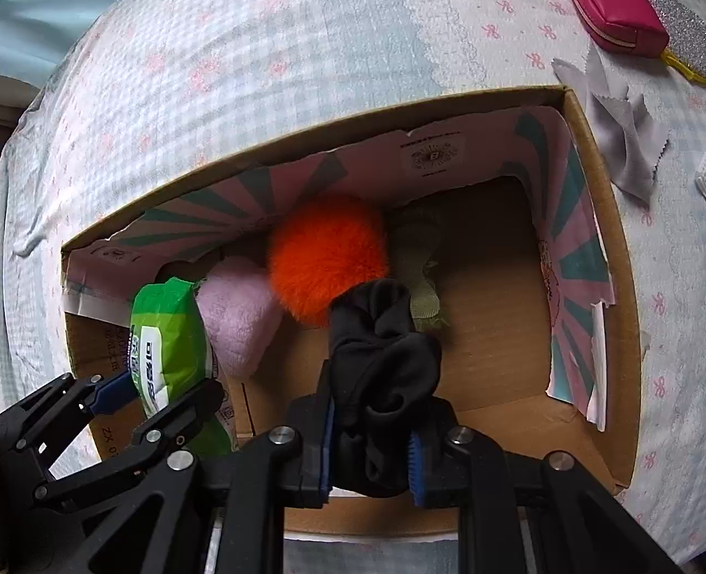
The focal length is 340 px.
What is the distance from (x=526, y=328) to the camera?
0.18 meters

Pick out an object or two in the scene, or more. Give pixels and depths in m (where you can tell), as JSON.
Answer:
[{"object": "bunched black cloth", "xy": [383, 351]}, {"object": "magenta case", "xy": [614, 8]}, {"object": "grey cloth", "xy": [620, 144], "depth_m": 0.142}, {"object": "pale checked sheet", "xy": [258, 52], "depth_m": 0.238}, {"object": "orange fluffy ball", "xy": [326, 258], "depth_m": 0.160}]

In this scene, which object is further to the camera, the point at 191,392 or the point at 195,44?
the point at 195,44

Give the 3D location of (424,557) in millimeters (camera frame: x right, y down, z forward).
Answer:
(55, 221, 202)

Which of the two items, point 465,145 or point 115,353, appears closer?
point 465,145

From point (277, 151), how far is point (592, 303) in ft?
0.48

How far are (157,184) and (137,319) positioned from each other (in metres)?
0.19

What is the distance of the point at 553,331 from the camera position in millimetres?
168

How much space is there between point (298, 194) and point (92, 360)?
0.20m

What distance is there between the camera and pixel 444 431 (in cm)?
8.0

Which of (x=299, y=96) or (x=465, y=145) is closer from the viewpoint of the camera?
(x=465, y=145)

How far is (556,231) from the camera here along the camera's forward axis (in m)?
0.14

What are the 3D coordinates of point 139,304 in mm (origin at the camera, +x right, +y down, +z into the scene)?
(-112, 9, 149)

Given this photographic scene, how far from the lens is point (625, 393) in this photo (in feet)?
0.30

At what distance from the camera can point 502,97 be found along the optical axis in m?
0.10

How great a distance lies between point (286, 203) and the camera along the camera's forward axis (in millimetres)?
177

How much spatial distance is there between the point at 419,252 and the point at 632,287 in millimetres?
112

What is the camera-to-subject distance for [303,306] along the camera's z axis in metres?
0.17
